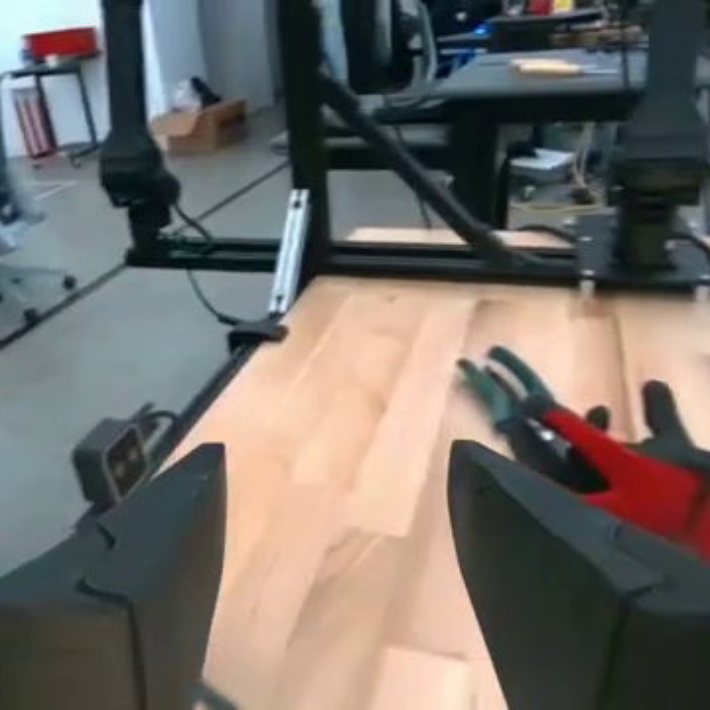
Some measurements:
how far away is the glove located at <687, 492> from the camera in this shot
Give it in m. 0.343
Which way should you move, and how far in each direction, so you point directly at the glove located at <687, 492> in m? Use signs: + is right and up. 0.209, -0.132
